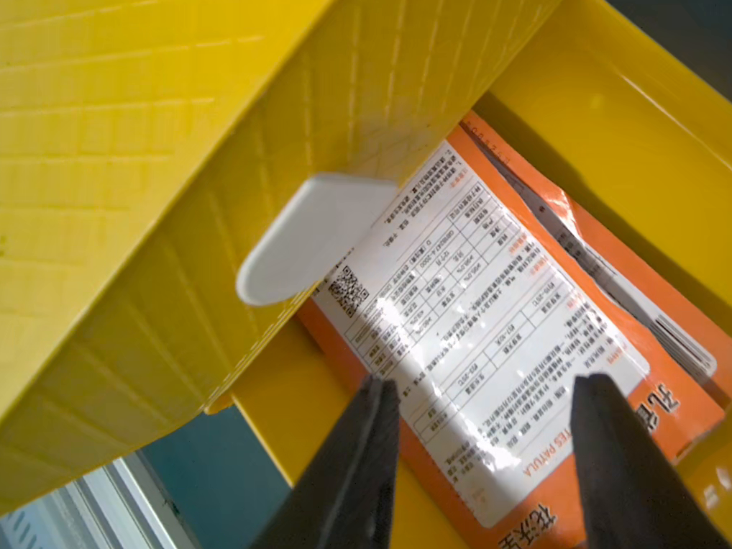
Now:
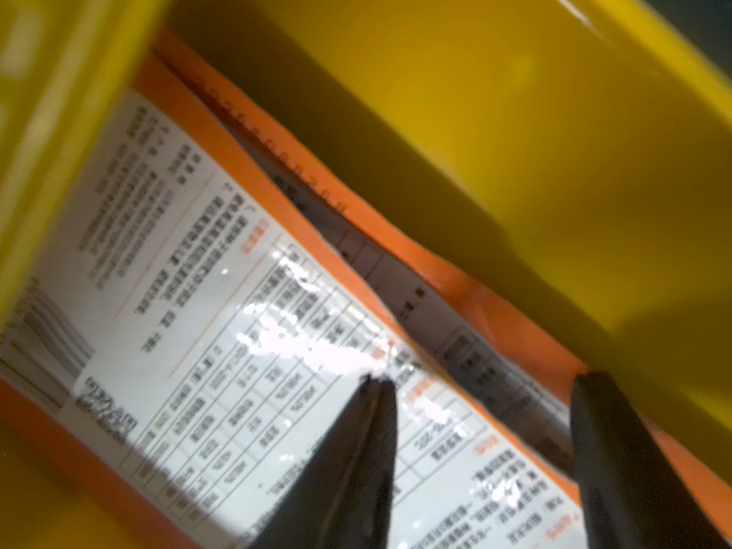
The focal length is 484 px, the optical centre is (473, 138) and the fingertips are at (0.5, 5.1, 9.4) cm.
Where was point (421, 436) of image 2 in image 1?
[536, 296]
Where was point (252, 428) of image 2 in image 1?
[438, 294]
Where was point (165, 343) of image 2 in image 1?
[398, 240]
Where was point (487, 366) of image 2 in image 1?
[576, 249]
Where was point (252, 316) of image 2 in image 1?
[450, 222]
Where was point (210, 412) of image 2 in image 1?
[416, 284]
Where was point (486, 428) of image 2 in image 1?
[575, 289]
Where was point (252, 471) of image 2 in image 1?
[434, 324]
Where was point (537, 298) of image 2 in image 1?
[601, 211]
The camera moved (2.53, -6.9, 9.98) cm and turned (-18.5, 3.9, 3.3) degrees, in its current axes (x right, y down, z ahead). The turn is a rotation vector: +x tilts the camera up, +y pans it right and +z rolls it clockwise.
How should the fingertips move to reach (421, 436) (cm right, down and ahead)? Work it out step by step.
In image 1: (536, 296)
Lens distortion: small
With the camera's turn undone = (536, 296) rotated by (18.5, -3.9, -3.3) degrees = (504, 131)
Parallax in y = 131 − 436 = -305 px
Pixels from centre = 131 − 138 = -7 px
Depth = (focal length × move down − pixels from centre × move ahead) / parallax = (484 × (-6.9) − (-7) × 9.98) / (-305) = (-3339.6 − (-69.86)) / (-305) = -3269.74 / (-305) = 10.7 cm
Right of the camera ≈ -1.2 cm
Down from the camera ≈ 6.2 cm
Offset = (right, down, depth) − fingertips = (-1.2, 6.2, 10.7) − (0.5, 5.1, 9.4) = (-1.7, 1.1, 1.3) cm
If I closed now, would that point be between the fingertips? maybe
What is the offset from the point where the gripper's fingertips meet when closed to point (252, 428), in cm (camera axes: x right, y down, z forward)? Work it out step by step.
In image 1: (438, 294)
Lens distortion: small
With the camera's turn undone = (438, 294) rotated by (18.5, -3.9, -3.3) degrees = (411, 136)
Parallax in y = 136 − 428 = -292 px
Pixels from centre = 136 − 138 = -2 px
Depth = (focal length × move down − pixels from centre × move ahead) / parallax = (484 × (-6.9) − (-2) × 9.98) / (-292) = (-3339.6 − (-19.96)) / (-292) = -3319.64 / (-292) = 11.4 cm
Right of the camera ≈ -5.2 cm
Down from the camera ≈ 6.4 cm
Offset = (right, down, depth) − fingertips = (-5.2, 6.4, 11.4) − (0.5, 5.1, 9.4) = (-5.7, 1.3, 2.0) cm
If I closed now, would that point be between the fingertips? no
